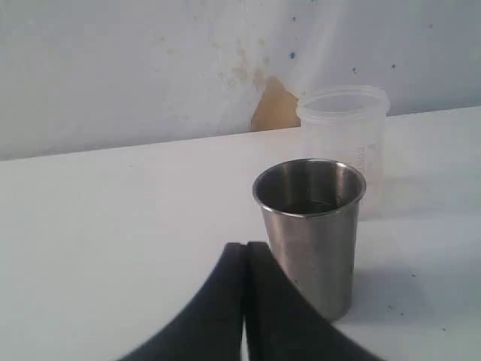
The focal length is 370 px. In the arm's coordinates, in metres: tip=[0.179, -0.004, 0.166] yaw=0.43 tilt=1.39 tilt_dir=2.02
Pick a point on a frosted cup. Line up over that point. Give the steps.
Frosted cup: pixel (346, 144)
Spot straight below the gripper: below the picture
Error right in the picture ≈ 0.103 m
Error up in the picture ≈ 0.274 m
Picture right, in the arm's axes = (cos(yaw), sin(yaw)) = (cos(0.43), sin(0.43)) = (0.909, 0.417)
Picture up, in the arm's axes = (-sin(yaw), cos(yaw)) = (-0.417, 0.909)
Move = error right · picture right + error up · picture up = 0.103 · (0.909, 0.417) + 0.274 · (-0.417, 0.909) = (-0.021, 0.292) m
Goal = tip + move = (0.179, -0.004) + (-0.021, 0.292) = (0.158, 0.288) m
Distance to move = √((-0.021)² + 0.292²) = 0.293 m
Lined up to begin with (within 0.02 m)? 0.293 ≥ 0.02, so no
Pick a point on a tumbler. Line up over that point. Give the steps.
Tumbler: pixel (311, 229)
Spot straight below the gripper: below the picture
Error right in the picture ≈ 0.039 m
Error up in the picture ≈ 0.121 m
Picture right, in the arm's axes = (cos(yaw), sin(yaw)) = (cos(0.43), sin(0.43)) = (0.909, 0.417)
Picture up, in the arm's axes = (-sin(yaw), cos(yaw)) = (-0.417, 0.909)
Move = error right · picture right + error up · picture up = 0.039 · (0.909, 0.417) + 0.121 · (-0.417, 0.909) = (-0.015, 0.126) m
Goal = tip + move = (0.179, -0.004) + (-0.015, 0.126) = (0.164, 0.122) m
Distance to move = √((-0.015)² + 0.126²) = 0.127 m
Lined up to begin with (within 0.02 m)? 0.127 ≥ 0.02, so no
